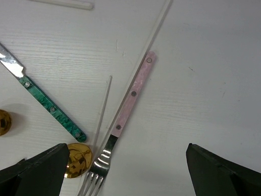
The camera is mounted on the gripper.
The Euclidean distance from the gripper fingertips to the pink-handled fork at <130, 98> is 11.5 cm.
